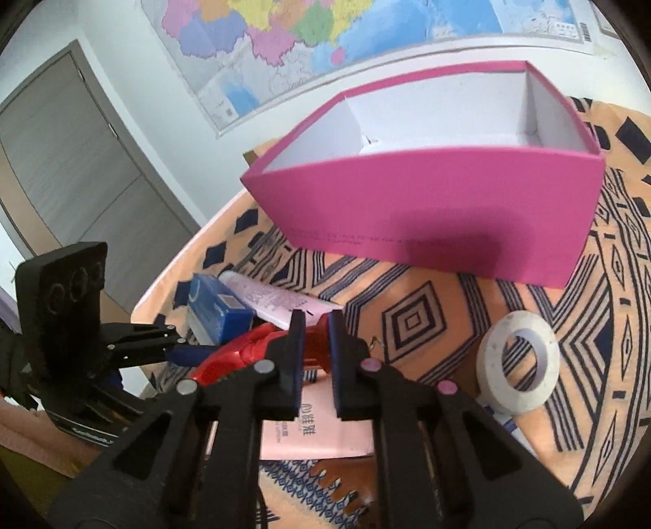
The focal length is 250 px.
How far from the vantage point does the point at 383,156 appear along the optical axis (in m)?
0.129

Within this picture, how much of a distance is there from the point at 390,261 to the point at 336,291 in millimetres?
54

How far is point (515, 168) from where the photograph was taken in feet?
0.280

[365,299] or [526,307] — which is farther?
[365,299]

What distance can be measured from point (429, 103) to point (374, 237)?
238mm

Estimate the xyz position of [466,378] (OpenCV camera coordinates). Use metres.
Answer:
(0.089, 0.073, 0.116)

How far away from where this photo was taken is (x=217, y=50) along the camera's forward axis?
1.368ft

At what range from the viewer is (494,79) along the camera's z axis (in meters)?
0.187

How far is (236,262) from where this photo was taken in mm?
340

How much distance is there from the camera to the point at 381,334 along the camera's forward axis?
0.170m

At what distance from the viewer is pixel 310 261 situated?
0.266 m

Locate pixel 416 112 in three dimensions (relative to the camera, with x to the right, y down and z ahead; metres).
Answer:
(0.145, -0.206, 0.297)

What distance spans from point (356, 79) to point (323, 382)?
0.436 m

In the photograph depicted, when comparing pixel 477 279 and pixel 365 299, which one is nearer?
pixel 477 279

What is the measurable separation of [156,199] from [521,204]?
152.3cm

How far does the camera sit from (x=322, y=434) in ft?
0.401

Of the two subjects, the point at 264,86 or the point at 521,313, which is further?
the point at 264,86

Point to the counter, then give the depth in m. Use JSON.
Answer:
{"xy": [427, 326], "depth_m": 0.156}
